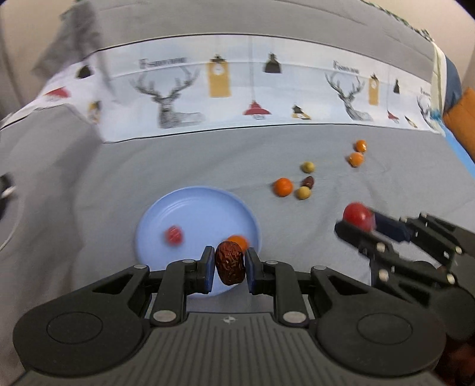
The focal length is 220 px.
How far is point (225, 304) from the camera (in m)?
0.294
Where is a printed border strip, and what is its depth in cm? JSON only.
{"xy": [252, 89], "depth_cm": 59.1}
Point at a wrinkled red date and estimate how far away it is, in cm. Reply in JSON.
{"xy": [230, 262], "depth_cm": 13.0}
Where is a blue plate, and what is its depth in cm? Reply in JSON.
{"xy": [190, 205], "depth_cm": 38.9}
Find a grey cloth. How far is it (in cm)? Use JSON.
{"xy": [178, 166], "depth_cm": 45.5}
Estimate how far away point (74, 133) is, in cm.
34.6
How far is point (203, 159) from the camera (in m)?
0.473
